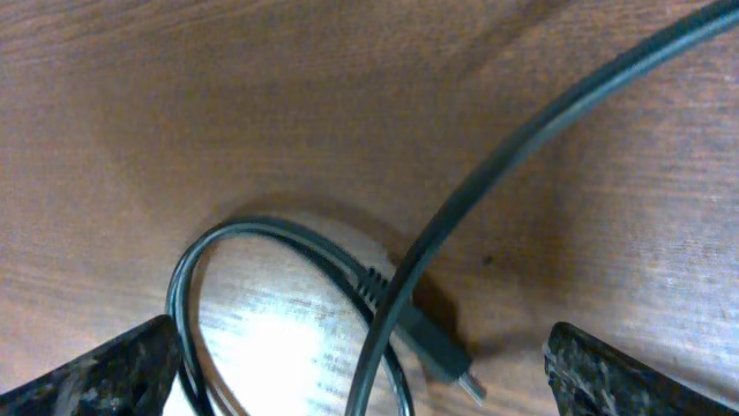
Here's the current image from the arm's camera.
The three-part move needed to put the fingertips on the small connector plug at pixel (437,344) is 2.3 cm right, 2.2 cm down and 2.2 cm forward.
